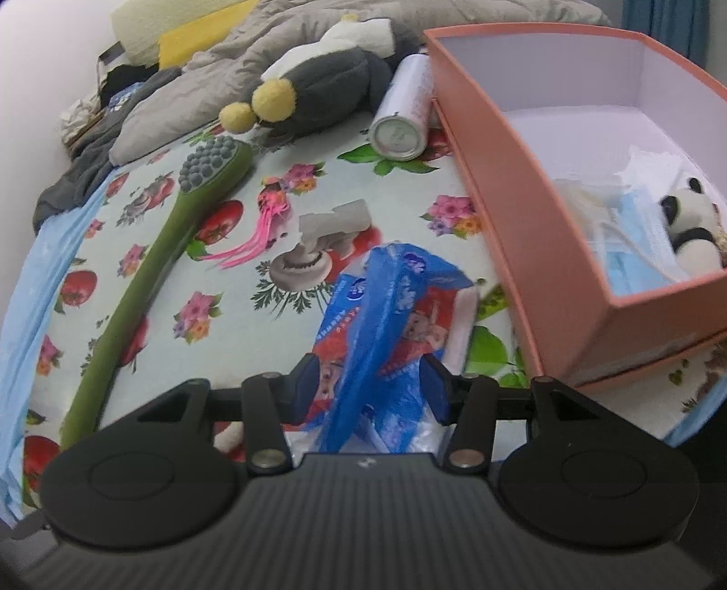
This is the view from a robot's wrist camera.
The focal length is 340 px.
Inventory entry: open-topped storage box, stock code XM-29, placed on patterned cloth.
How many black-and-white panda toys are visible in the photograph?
One panda toy
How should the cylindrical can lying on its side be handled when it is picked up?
It should be grasped firmly around its curved side so that it does not roll away.
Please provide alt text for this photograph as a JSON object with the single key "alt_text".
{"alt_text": "A black gripper faces a blue and red plastic package on a floral and fruit-patterned cloth, with a long green object to the left and an open box to the right."}
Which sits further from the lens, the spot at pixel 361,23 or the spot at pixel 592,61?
The spot at pixel 361,23.
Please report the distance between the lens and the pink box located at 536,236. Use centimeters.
14.1 centimetres.
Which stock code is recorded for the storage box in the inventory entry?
XM-29
